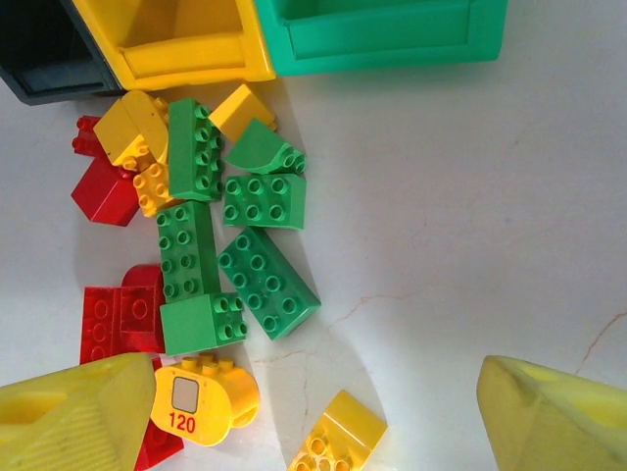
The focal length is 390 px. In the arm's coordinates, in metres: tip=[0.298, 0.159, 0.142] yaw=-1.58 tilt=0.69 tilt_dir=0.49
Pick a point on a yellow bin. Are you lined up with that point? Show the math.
Yellow bin: at (186, 54)
Where the gripper would land if it went straight down: (402, 324)
Gap right in the image ~ -0.123 m
Gap up in the image ~ 0.164 m
Image right, in the arm's axes = (cos(yaw), sin(yaw)) = (cos(-1.58), sin(-1.58)) = (-0.009, -1.000)
Image up, in the arm's axes = (-sin(yaw), cos(yaw)) = (1.000, -0.009)
Move = gap right * image right + gap up * image up = -0.123 * (-0.009, -1.000) + 0.164 * (1.000, -0.009) = (0.165, 0.122) m
Goal = tip + move = (0.298, 0.159) + (0.165, 0.122) = (0.463, 0.281) m
Distance to move = sqrt(0.165**2 + 0.122**2) = 0.205 m
Lined up (within 0.02 m)? 0.205 >= 0.02, so no
